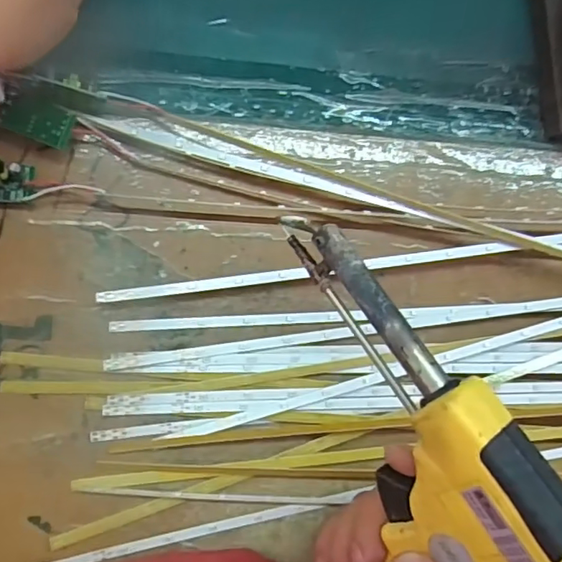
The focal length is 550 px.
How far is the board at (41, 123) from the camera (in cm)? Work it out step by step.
Edges: (2, 108), (72, 136)
Physical size ≈ 4.1 cm
Size in the image = √((72 - 2)² + (136 - 108)²) = 75 px
Depth = focal length × physical size / size in the image = 550 × 4.1 / 75 = 30.1 cm
